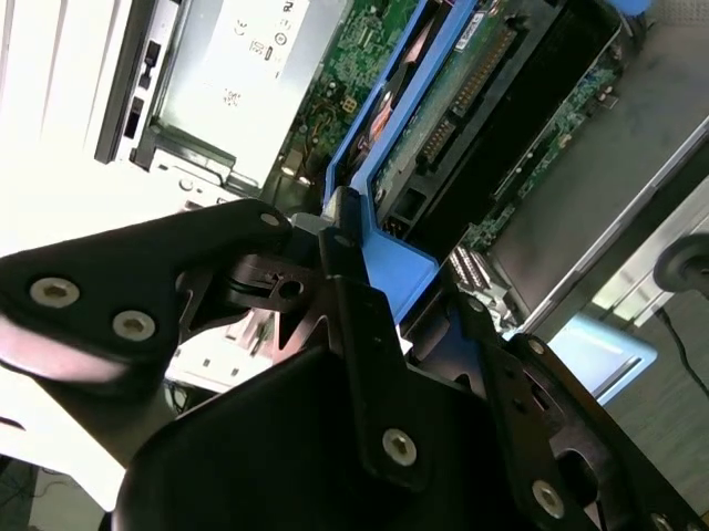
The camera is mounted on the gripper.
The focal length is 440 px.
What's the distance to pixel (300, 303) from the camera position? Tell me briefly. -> 11.2 cm.
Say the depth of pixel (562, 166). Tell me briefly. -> Somewhere near 42.7 cm.
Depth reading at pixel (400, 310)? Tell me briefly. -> Depth: 13.9 cm.
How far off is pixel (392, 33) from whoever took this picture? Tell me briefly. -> Estimated at 37.6 cm.
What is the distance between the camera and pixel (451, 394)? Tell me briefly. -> I'd say 8.8 cm.
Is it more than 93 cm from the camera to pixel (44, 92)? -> no
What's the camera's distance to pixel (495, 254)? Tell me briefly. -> About 47.2 cm.
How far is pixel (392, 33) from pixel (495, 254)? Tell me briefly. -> approx 24.4 cm
